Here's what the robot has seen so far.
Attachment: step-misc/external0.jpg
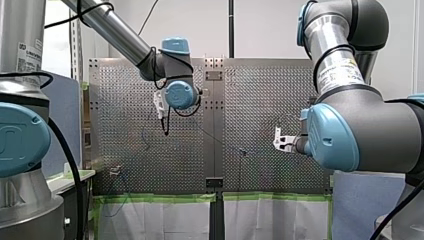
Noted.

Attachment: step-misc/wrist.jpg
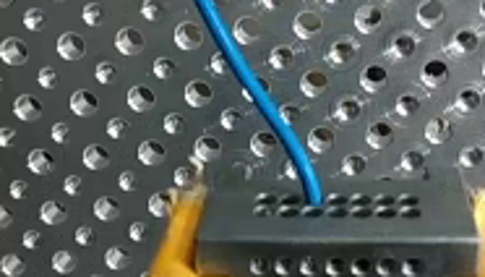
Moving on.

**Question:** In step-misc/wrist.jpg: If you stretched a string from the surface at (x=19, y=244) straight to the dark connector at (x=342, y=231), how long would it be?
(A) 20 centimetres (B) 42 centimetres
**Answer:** (A)

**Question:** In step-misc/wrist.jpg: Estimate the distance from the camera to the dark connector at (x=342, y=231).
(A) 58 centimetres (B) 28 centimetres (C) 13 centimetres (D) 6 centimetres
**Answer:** (C)

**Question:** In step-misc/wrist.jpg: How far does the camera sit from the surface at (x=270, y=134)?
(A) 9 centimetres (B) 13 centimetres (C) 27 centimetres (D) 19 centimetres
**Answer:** (C)

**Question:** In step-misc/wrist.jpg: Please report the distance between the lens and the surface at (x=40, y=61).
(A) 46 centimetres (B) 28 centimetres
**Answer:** (B)

